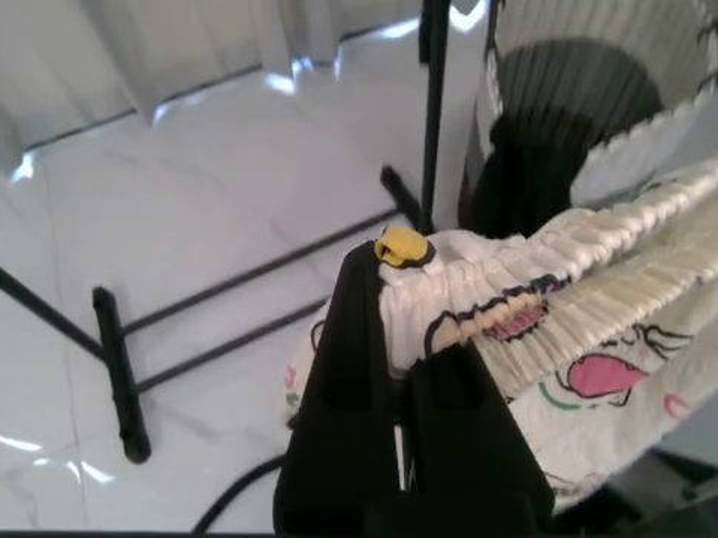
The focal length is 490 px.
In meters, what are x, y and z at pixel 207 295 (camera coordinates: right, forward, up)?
(-0.329, 1.043, -0.058)

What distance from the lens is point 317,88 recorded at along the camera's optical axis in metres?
1.408

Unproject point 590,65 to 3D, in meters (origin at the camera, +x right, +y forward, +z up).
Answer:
(0.468, 0.995, 0.414)

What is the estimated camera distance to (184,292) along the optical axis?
1063 mm

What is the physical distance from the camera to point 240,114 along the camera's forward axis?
1.367 metres

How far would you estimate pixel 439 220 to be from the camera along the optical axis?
113.2 centimetres

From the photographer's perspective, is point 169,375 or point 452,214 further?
point 452,214

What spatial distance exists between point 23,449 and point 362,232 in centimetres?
80.7

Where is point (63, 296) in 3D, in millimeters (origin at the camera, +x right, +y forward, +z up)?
(-670, 1070, -63)

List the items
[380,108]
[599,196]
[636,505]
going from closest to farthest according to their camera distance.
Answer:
[636,505]
[599,196]
[380,108]

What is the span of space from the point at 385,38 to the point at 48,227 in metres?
1.108

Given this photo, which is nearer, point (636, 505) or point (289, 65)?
point (636, 505)

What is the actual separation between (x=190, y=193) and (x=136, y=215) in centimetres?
14.2

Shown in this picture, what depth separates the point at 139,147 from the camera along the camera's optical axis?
4.312 feet

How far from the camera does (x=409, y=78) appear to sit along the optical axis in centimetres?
141.5

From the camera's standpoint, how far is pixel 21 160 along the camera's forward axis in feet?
4.208

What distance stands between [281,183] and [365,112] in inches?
12.88

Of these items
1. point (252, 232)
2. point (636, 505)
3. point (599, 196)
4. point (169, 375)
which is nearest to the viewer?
point (636, 505)

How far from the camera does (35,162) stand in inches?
51.15

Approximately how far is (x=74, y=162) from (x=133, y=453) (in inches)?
33.62

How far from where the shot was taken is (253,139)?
131.1 centimetres

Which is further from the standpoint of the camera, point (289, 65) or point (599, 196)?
point (289, 65)

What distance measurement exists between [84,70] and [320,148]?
25.73 inches
